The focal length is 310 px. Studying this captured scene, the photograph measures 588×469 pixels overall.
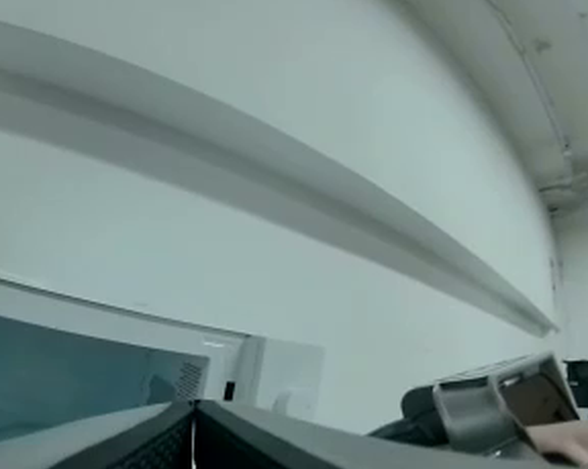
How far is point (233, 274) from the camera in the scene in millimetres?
746

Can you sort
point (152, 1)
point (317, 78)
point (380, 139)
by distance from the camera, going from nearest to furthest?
point (152, 1)
point (317, 78)
point (380, 139)

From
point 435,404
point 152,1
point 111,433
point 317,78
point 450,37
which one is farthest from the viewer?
point 450,37

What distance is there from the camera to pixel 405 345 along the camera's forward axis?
3.935ft

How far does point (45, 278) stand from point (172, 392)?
0.354 meters

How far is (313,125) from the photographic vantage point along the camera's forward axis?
0.812m

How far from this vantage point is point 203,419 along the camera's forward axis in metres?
0.091

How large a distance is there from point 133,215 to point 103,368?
13.10 inches

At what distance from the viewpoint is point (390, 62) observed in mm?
1310

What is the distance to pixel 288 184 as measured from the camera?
0.935 m

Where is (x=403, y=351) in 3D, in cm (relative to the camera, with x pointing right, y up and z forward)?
(44.1, -44.6, 118.7)

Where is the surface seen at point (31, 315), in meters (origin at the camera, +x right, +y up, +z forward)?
(-0.222, -0.071, 0.197)

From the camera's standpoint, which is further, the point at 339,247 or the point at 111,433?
the point at 339,247

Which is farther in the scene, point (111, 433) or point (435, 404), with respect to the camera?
point (435, 404)

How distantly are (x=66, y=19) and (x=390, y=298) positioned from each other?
1280 millimetres

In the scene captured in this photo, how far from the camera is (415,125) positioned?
1269mm

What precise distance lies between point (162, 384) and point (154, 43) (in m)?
0.662

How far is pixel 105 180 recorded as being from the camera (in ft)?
1.889

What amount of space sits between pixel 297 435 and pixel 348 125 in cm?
93.4

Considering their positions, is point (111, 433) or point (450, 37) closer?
point (111, 433)

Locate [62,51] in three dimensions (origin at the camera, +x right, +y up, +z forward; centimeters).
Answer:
(-43.0, 38.2, 44.8)

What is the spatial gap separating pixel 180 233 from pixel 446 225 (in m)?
1.027

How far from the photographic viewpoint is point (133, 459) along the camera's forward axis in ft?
0.197
